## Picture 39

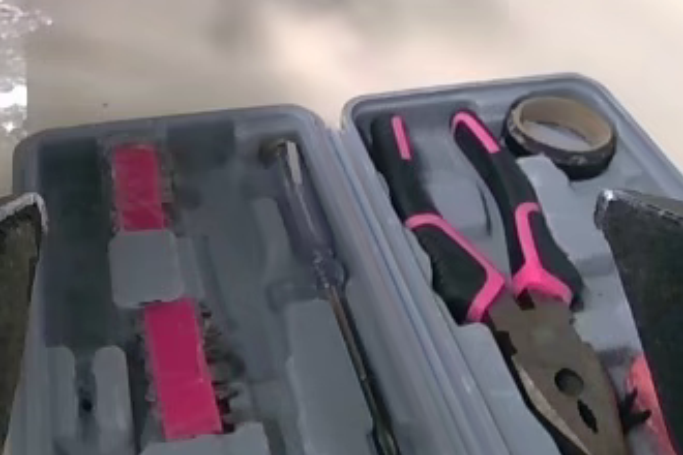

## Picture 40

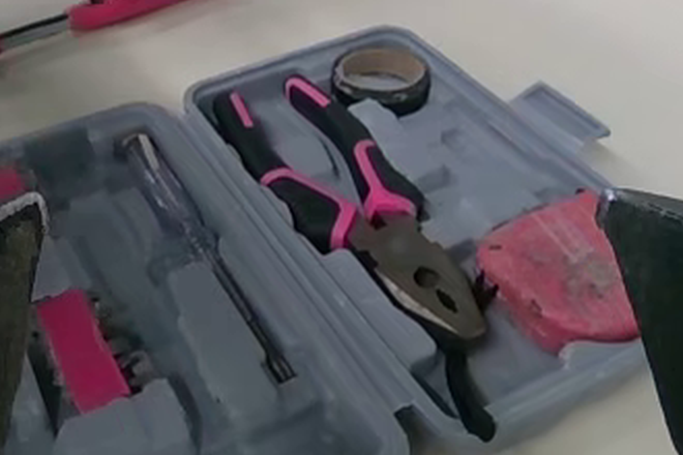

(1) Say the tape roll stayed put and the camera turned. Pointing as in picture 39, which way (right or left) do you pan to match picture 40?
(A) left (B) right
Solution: B
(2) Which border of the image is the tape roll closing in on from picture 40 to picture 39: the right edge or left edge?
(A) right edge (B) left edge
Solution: A
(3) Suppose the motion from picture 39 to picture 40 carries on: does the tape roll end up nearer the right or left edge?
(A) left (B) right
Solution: A
